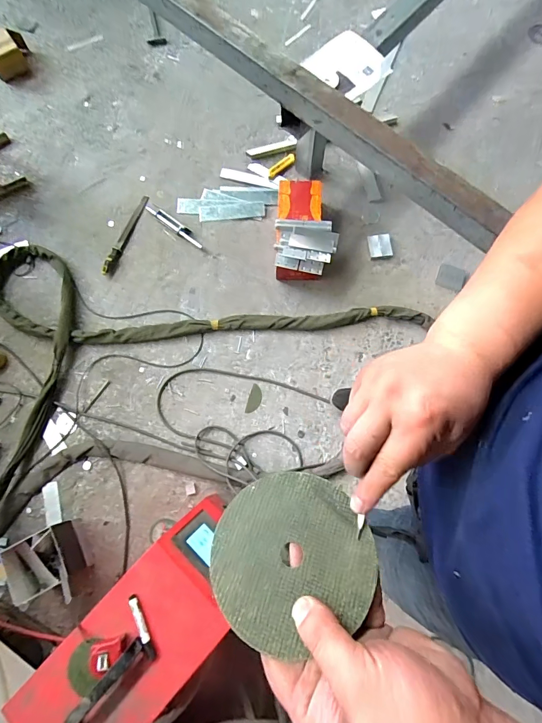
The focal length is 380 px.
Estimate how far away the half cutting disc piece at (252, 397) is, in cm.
133.1
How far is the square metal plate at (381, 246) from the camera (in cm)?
143.8
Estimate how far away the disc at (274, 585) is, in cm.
26.6
